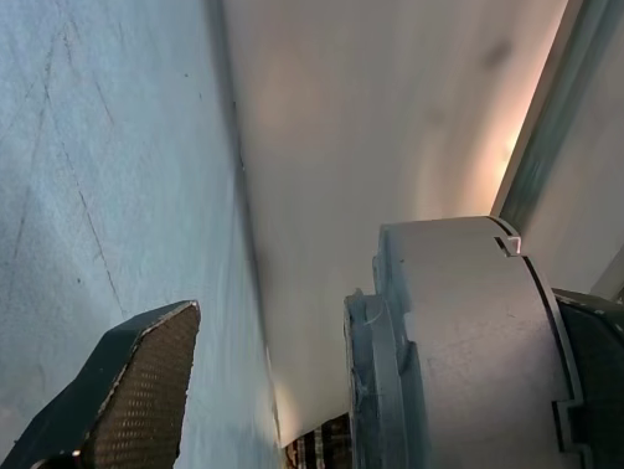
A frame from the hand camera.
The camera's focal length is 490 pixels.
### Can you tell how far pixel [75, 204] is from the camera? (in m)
0.155

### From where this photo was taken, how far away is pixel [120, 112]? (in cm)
20.3

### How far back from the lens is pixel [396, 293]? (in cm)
10.0

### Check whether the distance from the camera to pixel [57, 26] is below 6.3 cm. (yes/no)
no

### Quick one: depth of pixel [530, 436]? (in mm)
80

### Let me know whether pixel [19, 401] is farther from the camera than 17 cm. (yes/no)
no

